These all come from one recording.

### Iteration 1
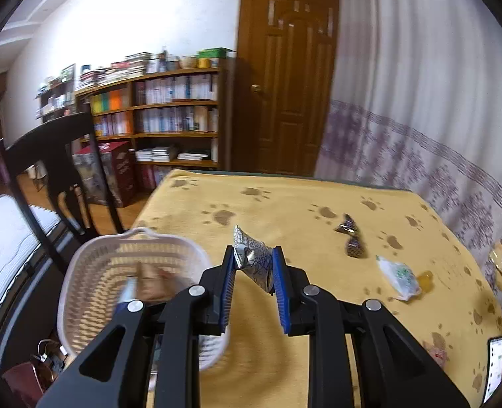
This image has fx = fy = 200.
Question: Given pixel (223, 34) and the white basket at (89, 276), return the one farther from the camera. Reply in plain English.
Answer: Given pixel (223, 34) and the white basket at (89, 276), the farther one from the lens is pixel (223, 34).


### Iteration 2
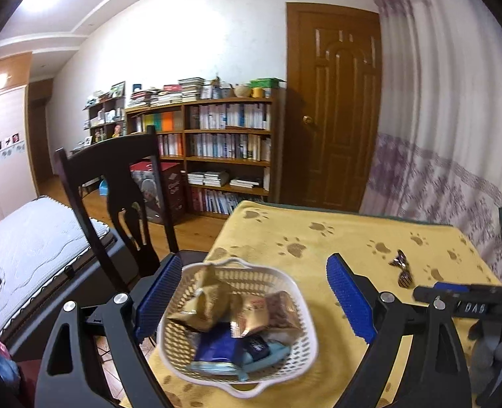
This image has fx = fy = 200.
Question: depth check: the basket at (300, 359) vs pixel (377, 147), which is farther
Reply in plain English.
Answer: Of the basket at (300, 359) and pixel (377, 147), the more remote from the camera is pixel (377, 147).

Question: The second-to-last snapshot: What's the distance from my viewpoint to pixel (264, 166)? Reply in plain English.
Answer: Pixel (264, 166) sits 184 centimetres from the camera.

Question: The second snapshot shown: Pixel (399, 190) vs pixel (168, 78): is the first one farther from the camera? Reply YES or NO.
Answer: NO.

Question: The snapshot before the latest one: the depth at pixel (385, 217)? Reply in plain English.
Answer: In camera coordinates, pixel (385, 217) has a depth of 42 centimetres.

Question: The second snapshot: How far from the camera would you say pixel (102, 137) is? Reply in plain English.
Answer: The photo places pixel (102, 137) at a depth of 213 centimetres.

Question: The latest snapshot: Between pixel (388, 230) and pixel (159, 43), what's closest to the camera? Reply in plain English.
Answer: Between pixel (388, 230) and pixel (159, 43), the one that comes first in depth is pixel (388, 230).

